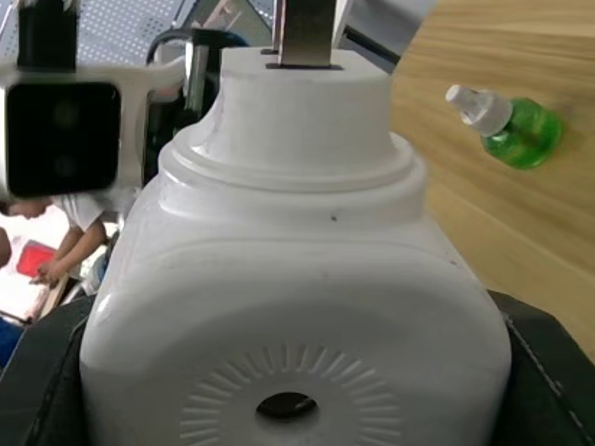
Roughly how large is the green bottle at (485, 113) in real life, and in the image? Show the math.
Real size: about 8.1 cm
Endpoints: (447, 92), (553, 151)
Apparent size = sqrt((553 - 447)^2 + (151 - 92)^2) = 121 px
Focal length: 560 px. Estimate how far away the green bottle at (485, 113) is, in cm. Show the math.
Distance from the camera = focal length * real size / apparent size = 560 * 8.1 / 121 = 37.5 cm
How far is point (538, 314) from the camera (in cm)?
7.8
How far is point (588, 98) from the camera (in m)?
0.361
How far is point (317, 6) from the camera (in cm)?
7.2
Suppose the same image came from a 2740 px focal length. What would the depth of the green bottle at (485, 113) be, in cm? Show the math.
Distance from the camera = focal length * real size / apparent size = 2740 * 8.1 / 121 = 183.4 cm
